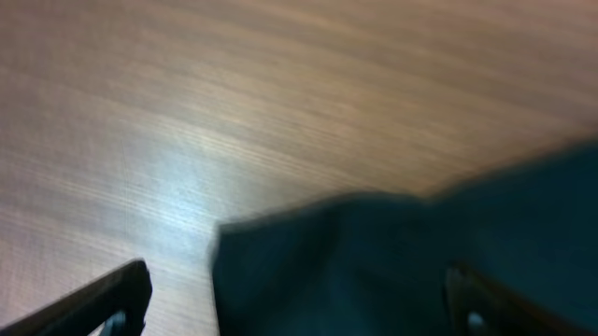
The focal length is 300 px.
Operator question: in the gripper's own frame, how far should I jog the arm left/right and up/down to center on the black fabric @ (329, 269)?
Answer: right by 1.6cm, then down by 4.4cm
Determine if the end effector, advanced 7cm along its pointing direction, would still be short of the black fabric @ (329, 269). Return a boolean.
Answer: false
